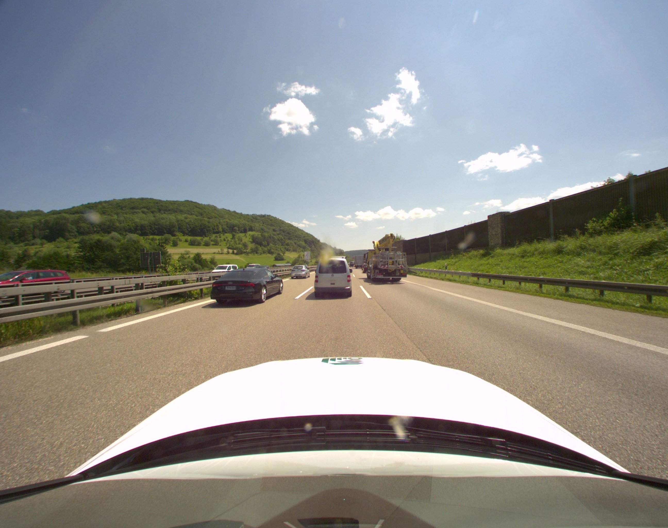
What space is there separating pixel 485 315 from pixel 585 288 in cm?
588

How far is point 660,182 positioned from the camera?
40.0 feet

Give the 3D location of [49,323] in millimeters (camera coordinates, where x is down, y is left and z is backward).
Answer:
(1526, 7295, -6306)

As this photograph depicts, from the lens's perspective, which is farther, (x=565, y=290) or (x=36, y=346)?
(x=565, y=290)

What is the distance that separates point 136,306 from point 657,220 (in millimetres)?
23559

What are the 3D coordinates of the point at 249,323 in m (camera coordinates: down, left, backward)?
(1.58, 2.37, -6.62)

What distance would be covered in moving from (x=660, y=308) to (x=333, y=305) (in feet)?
30.4

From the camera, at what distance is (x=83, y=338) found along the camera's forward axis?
5321mm

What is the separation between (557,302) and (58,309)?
14.9 metres

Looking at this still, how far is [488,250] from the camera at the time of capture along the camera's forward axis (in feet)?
79.8

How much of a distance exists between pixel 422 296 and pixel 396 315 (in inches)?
167

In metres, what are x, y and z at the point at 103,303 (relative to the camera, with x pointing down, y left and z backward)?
(1.19, 6.88, -7.33)

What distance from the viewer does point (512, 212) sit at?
2251cm

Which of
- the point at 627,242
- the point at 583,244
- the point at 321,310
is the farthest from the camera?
the point at 583,244

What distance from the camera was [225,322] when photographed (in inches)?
262

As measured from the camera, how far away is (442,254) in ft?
115

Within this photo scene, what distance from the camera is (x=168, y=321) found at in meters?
6.95

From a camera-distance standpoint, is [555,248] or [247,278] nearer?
[247,278]

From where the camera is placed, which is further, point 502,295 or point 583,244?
point 583,244

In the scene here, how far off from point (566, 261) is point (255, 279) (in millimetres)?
16926

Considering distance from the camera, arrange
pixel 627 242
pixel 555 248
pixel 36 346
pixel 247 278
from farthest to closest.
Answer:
pixel 555 248, pixel 627 242, pixel 247 278, pixel 36 346

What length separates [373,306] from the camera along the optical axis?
8.91 metres

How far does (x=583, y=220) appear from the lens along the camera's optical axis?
1614 centimetres
